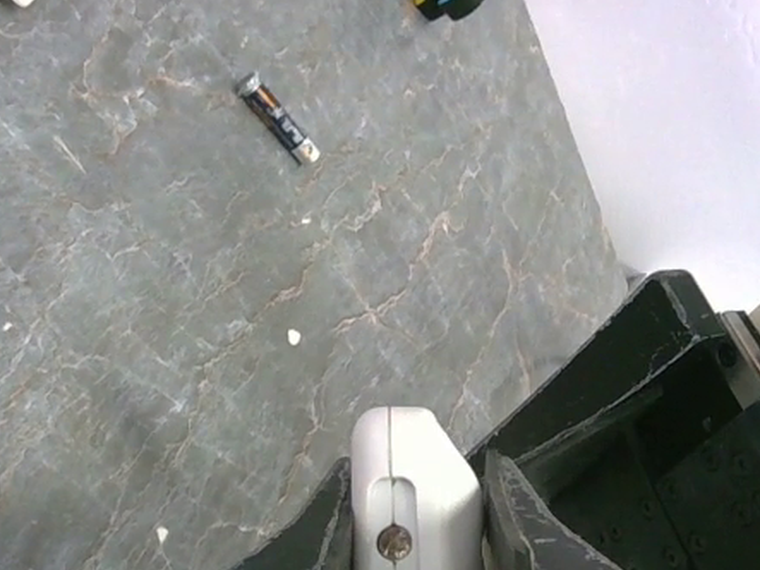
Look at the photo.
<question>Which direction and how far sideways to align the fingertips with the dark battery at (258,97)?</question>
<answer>Left 6.9 cm.</answer>
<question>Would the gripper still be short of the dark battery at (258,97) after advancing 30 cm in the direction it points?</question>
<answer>No.</answer>
